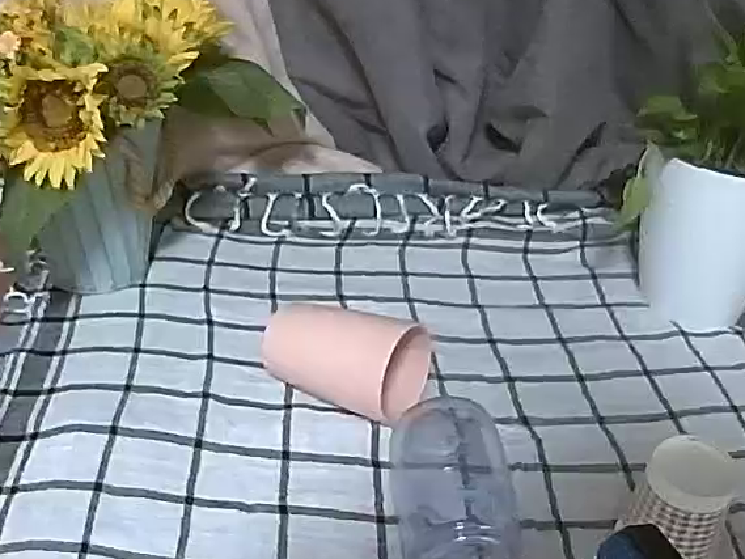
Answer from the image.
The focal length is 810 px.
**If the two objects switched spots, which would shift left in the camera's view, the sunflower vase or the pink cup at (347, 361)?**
the pink cup

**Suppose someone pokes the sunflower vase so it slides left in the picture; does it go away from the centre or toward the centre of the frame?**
away from the centre

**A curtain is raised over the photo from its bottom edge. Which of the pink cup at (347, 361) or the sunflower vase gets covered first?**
the pink cup

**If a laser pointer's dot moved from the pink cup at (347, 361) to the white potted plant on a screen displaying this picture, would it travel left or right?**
right

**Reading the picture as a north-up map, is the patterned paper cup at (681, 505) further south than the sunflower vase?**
yes

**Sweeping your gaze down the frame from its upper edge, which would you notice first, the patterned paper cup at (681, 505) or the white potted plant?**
the white potted plant

